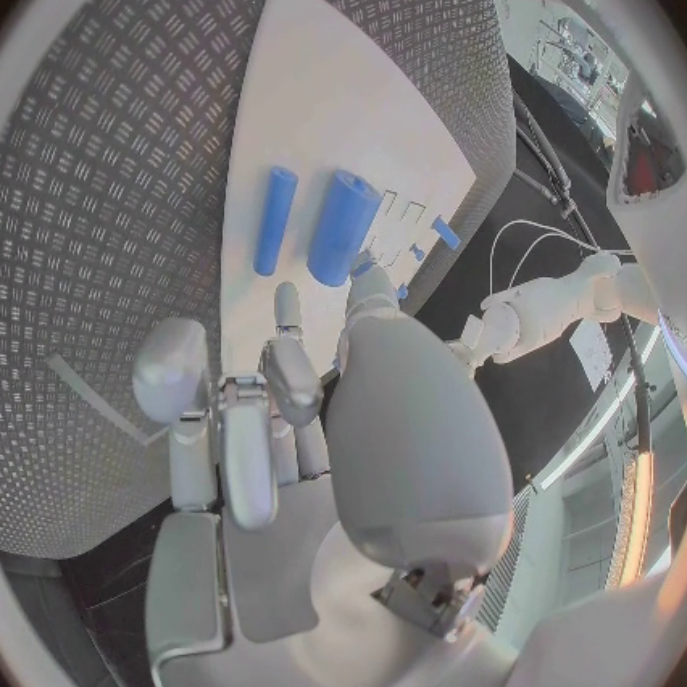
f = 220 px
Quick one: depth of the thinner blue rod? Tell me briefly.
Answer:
Depth: 4.0 in.
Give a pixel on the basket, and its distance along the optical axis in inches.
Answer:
This photo doesn't show any basket.
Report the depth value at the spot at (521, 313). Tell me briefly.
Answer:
13.4 in.
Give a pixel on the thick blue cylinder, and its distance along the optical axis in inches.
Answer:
(342, 229), 5.1 in
